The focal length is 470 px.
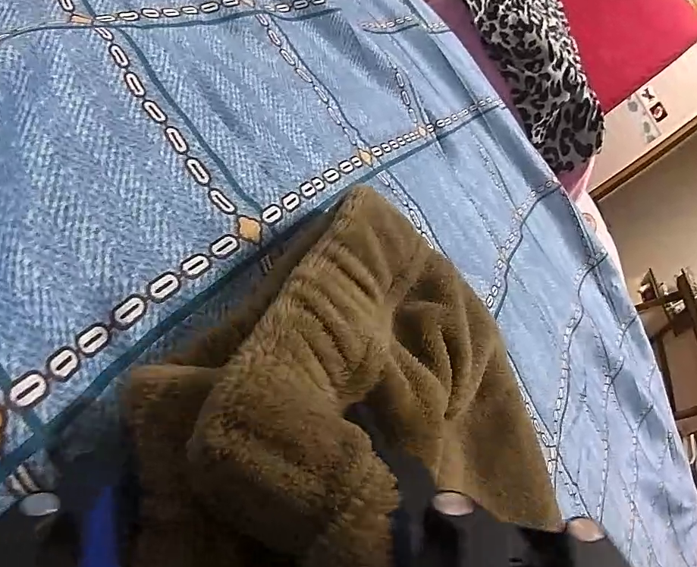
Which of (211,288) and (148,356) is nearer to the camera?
(148,356)

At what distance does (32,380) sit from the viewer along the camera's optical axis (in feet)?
0.30

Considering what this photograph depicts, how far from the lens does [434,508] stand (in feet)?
0.25

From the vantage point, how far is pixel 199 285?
0.506 feet

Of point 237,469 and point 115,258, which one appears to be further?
point 115,258

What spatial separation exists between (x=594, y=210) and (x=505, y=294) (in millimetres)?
2523

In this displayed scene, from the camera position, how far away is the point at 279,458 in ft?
0.27

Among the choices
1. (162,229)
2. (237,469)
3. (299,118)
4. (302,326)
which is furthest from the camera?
(299,118)

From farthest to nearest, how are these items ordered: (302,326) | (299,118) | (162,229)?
(299,118)
(162,229)
(302,326)

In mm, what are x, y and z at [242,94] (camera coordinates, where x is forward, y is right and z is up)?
(219, -50, 96)

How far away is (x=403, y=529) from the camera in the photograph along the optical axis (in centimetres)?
7.5

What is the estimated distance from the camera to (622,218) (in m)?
4.90

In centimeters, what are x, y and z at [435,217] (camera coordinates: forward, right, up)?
(32.0, 6.2, 4.5)

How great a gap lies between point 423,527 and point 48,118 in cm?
16.1

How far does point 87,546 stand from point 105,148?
13.5 centimetres

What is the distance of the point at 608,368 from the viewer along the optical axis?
553mm

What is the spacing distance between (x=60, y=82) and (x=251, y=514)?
158mm

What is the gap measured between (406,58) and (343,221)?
1.244 feet

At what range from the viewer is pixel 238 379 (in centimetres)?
9.3

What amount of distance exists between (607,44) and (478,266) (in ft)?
10.99

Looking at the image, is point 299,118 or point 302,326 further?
point 299,118

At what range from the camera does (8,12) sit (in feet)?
0.43

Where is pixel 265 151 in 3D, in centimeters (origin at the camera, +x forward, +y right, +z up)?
(21.1, -3.8, 6.2)
